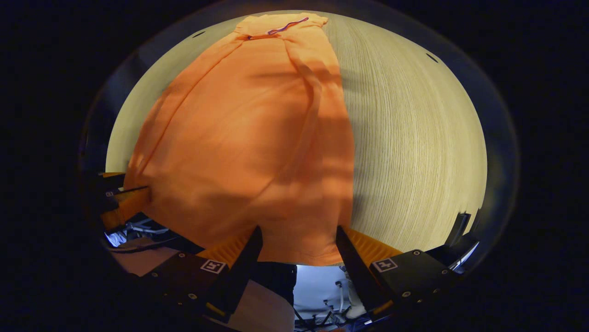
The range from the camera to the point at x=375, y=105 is 13.8 centimeters.
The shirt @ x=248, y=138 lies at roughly 13.3 centimeters from the camera.
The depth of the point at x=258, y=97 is 13.4 centimeters.
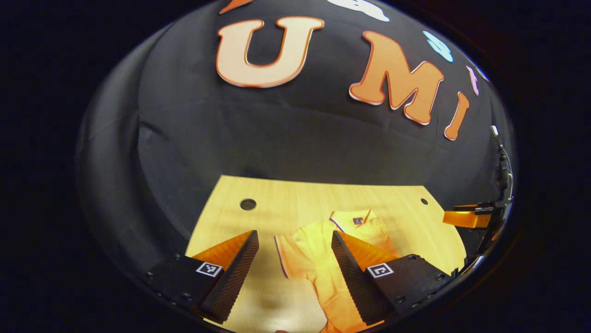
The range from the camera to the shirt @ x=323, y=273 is 27.6 centimeters.
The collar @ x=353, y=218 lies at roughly 43.7 centimeters from the camera.
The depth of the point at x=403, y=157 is 49.6 centimeters.
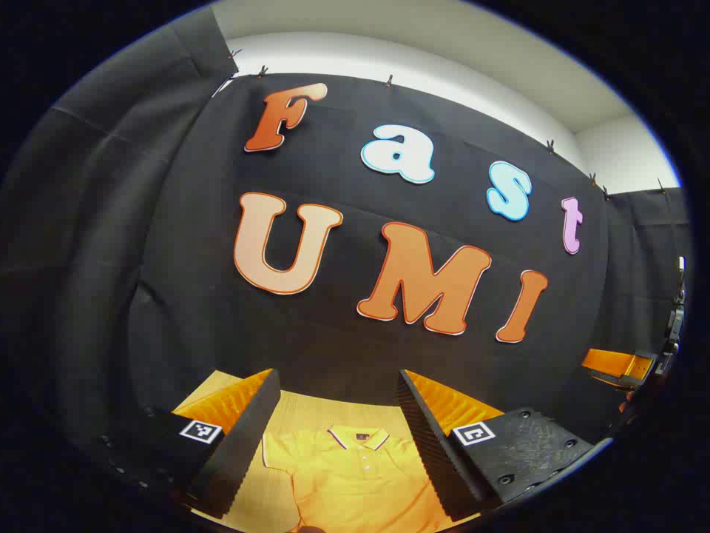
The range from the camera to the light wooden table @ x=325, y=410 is 62.0 centimeters.
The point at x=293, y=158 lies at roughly 65.4 centimeters from the camera.
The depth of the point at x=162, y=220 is 54.0 centimeters.
